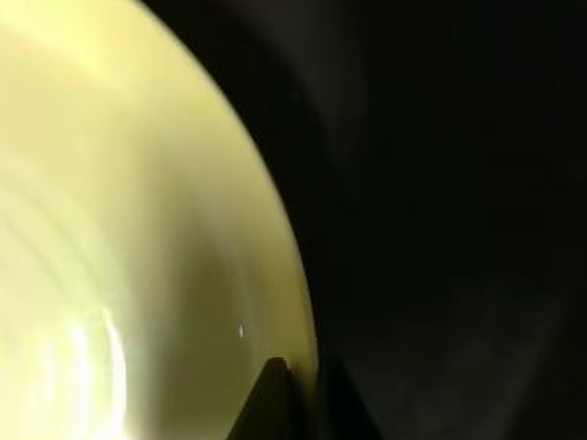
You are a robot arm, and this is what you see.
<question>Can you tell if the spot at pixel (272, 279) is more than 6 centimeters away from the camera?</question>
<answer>Yes.</answer>
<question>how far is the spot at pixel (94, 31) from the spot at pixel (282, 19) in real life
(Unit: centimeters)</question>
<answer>About 4.4 centimeters.</answer>
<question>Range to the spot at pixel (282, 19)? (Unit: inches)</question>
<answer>About 4.8 inches from the camera.</answer>
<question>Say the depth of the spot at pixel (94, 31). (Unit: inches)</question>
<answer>Somewhere near 4.3 inches.</answer>
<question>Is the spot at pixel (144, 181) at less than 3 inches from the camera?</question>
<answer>No.</answer>
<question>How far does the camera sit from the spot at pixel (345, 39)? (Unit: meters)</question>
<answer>0.124 meters.</answer>
